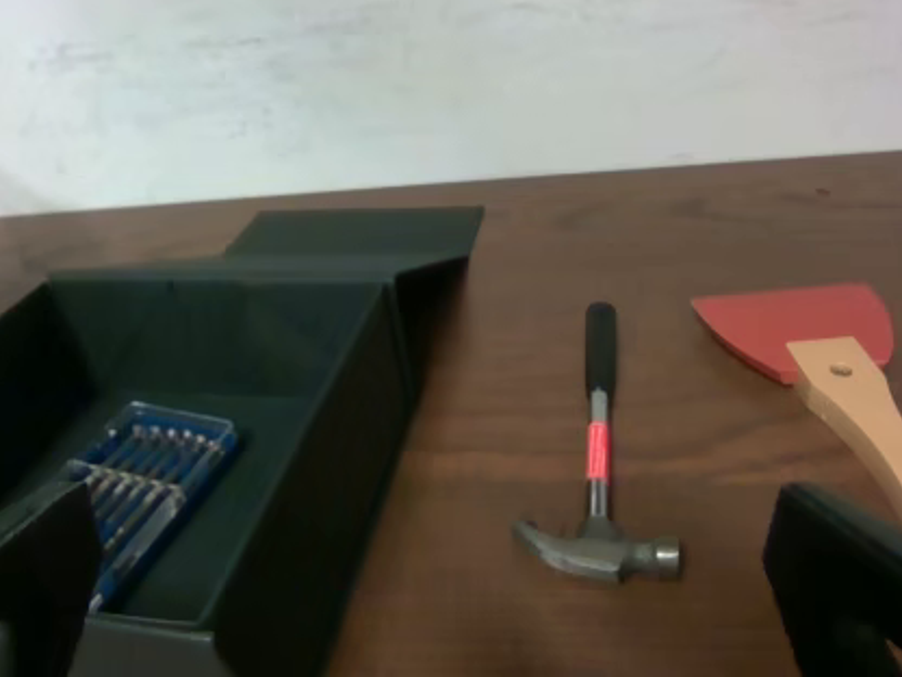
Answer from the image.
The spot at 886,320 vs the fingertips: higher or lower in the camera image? higher
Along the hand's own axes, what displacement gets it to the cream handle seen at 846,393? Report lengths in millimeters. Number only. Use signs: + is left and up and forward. [-188, -105, 196]
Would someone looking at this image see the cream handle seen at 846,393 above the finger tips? yes
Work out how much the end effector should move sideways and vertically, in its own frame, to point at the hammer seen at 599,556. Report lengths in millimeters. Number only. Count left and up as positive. [-65, -135]
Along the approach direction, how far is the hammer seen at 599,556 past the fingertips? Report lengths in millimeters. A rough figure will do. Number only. 129
